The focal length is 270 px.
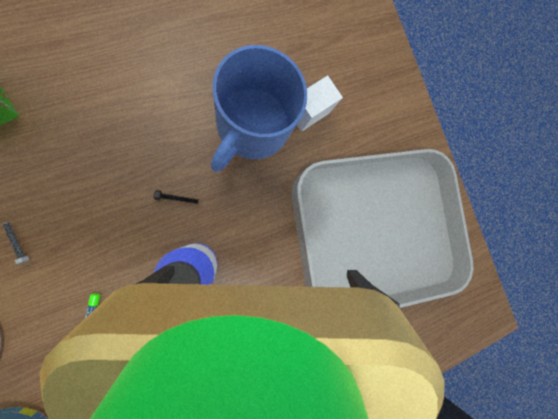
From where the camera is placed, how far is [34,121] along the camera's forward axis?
27.3 cm

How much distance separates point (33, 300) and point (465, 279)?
46.5 centimetres

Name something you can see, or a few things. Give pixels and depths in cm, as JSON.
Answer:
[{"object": "bolt", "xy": [159, 195], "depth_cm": 28.2}, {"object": "bottle", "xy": [193, 259], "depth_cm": 19.8}, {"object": "tray", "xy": [384, 224], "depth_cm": 33.4}, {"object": "mug", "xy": [255, 103], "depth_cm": 31.4}, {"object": "block", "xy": [319, 102], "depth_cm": 28.9}]

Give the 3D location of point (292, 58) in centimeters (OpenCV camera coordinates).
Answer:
(1.7, -18.6, 33.1)

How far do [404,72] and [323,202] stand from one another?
0.700ft

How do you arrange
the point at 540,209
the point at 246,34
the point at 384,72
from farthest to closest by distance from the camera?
the point at 540,209, the point at 384,72, the point at 246,34

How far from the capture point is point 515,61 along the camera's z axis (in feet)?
3.88

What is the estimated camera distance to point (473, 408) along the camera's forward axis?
1011 mm

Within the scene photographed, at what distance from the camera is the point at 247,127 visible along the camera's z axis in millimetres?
309

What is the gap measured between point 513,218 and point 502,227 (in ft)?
0.22

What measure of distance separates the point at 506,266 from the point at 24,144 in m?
1.46

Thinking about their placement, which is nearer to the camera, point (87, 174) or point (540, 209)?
point (87, 174)

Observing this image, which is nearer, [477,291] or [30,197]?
[30,197]

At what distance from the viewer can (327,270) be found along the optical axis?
315 millimetres

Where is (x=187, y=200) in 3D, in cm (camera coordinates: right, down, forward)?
(-9.9, -1.0, 28.8)

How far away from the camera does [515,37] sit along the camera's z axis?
1.19 meters

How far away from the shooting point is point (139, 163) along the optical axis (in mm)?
288

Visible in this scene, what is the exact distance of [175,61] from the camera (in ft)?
1.00
